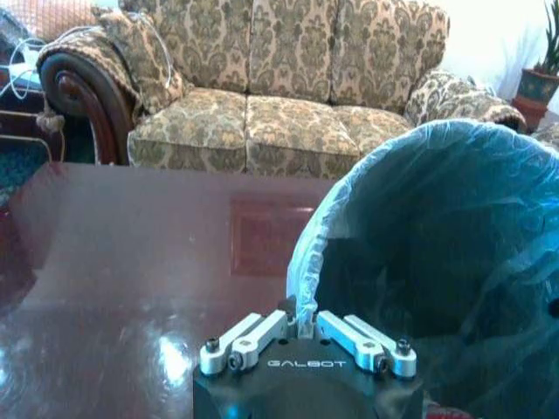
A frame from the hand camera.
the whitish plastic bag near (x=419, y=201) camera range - 29.4 cm
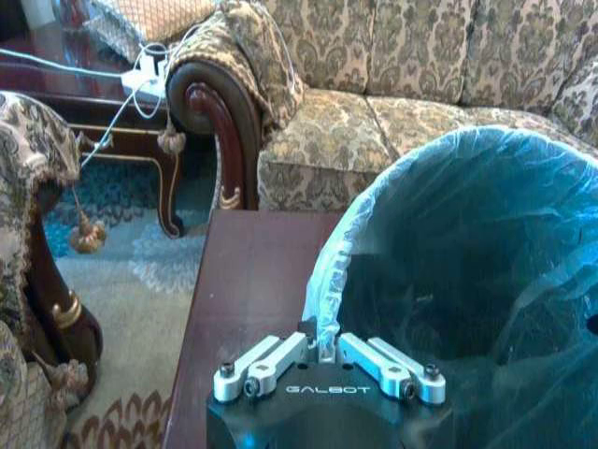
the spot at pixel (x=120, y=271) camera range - 127.8 cm
